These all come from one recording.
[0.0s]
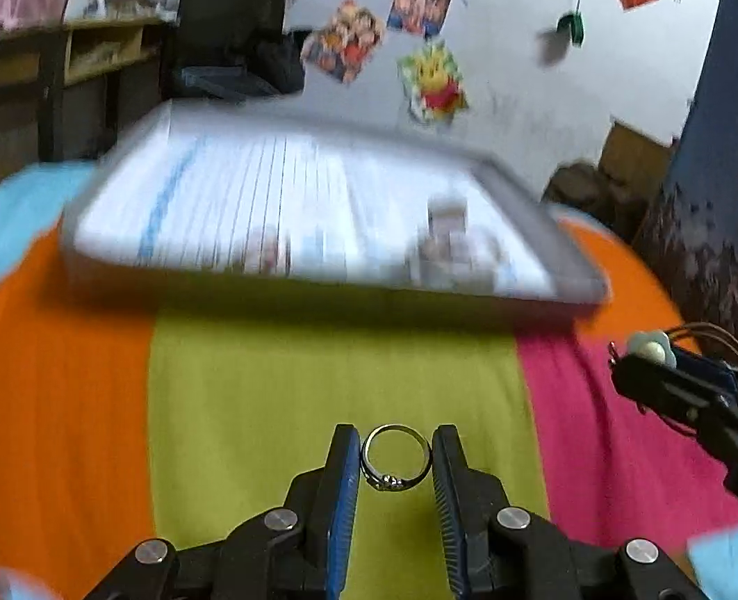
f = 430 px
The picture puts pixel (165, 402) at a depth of 19 centimetres.
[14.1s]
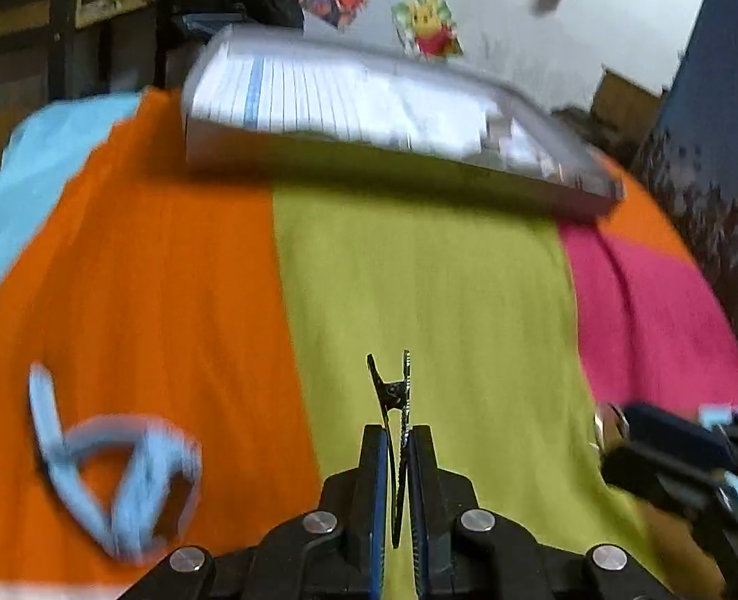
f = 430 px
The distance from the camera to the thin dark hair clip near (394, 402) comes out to 13 centimetres.
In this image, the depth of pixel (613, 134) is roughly 123 centimetres.
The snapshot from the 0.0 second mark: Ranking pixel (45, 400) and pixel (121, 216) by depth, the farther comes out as pixel (121, 216).
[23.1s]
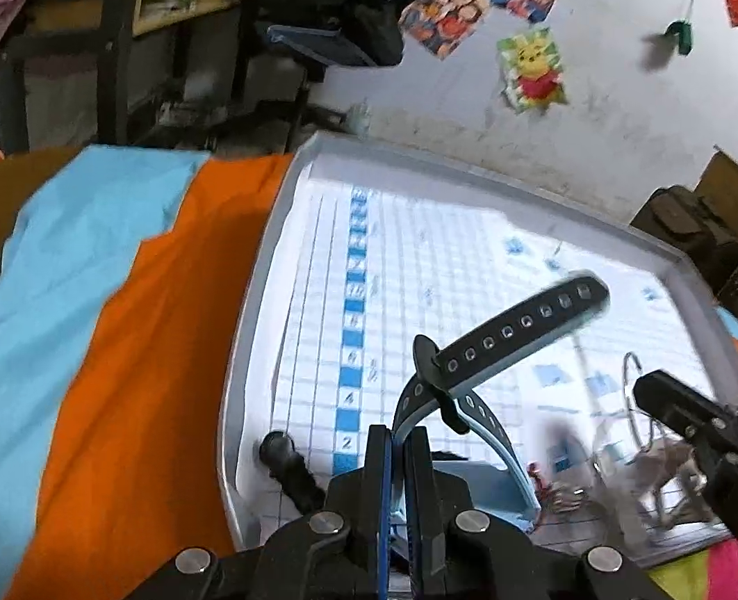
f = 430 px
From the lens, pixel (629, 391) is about 23 centimetres away.
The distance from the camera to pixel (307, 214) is 24 centimetres.
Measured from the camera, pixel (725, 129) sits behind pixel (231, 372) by 151 centimetres.
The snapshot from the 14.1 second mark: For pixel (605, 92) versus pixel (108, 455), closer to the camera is pixel (108, 455).
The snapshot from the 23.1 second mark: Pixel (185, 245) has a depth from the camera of 31 centimetres.
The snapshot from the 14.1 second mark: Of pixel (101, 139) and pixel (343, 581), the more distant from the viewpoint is pixel (101, 139).
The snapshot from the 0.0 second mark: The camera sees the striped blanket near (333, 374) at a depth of 22 centimetres.
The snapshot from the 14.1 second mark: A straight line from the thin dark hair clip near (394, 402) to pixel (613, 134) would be 151 centimetres long.
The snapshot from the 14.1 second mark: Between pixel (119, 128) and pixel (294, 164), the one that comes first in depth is pixel (294, 164).
